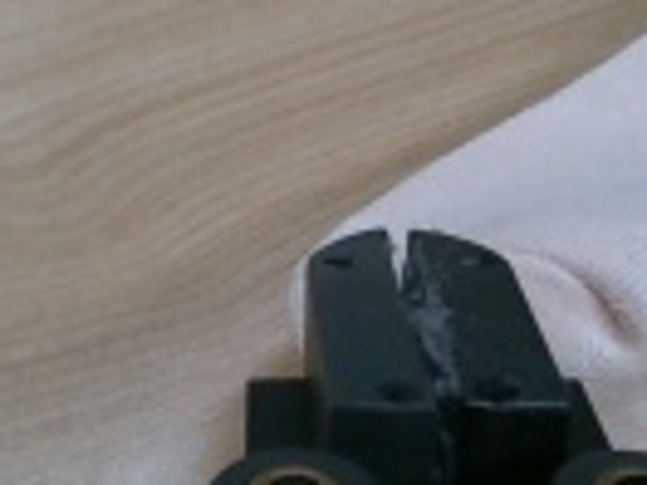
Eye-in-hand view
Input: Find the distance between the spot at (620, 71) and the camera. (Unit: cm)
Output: 18 cm
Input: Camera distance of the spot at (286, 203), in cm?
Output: 16 cm
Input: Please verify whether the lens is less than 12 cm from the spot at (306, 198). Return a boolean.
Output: false
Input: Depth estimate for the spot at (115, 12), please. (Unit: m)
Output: 0.18 m
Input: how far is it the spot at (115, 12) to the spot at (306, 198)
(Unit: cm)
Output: 5 cm
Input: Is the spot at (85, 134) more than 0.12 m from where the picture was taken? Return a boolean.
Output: true
